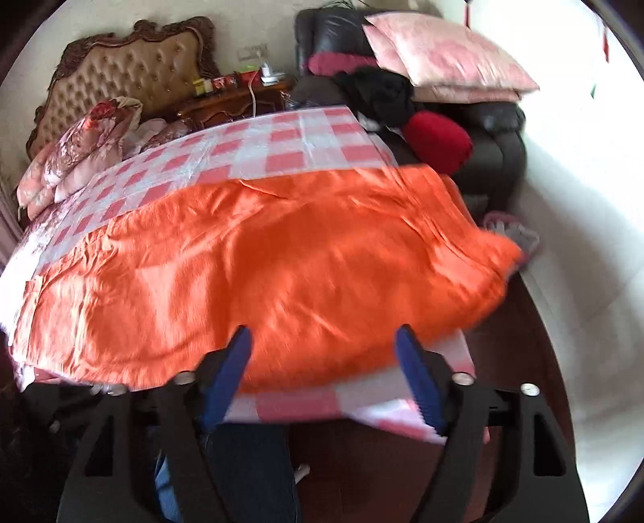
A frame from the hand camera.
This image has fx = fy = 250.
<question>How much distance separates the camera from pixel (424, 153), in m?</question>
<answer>0.613 meters or so.</answer>
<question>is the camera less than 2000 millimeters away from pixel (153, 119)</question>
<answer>yep</answer>
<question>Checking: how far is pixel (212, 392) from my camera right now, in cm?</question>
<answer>The camera is 6.9 centimeters from pixel (212, 392).</answer>
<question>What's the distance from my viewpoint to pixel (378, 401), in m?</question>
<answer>Somewhere near 0.147 meters.</answer>
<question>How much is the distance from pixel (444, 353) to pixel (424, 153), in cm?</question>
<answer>I'd say 62.8 centimeters.</answer>
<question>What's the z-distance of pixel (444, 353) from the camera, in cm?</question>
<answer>The camera is 15.8 centimeters from pixel (444, 353).</answer>
